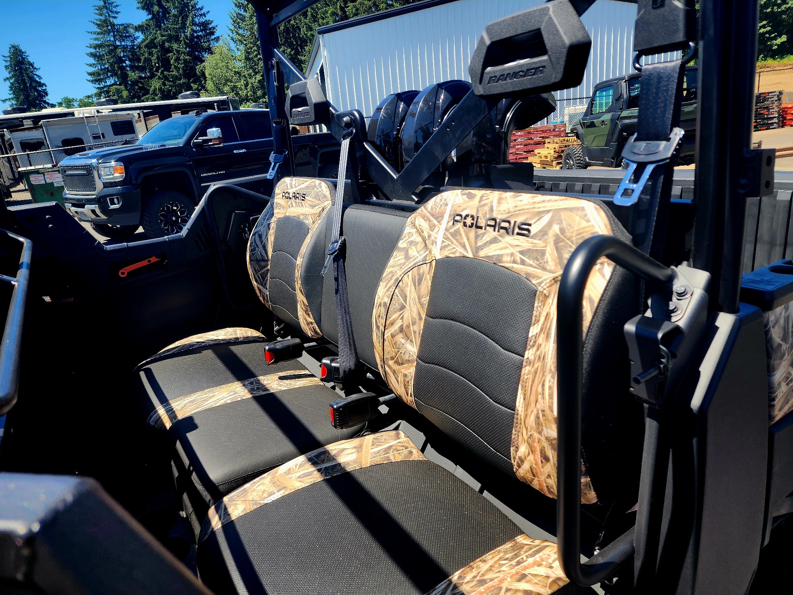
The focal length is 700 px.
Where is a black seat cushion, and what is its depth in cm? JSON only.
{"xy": [242, 420], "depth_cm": 166.2}
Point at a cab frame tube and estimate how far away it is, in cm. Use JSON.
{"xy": [575, 400], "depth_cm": 87.5}
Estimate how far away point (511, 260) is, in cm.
121.2
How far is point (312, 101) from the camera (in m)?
1.833
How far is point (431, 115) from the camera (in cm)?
173.7
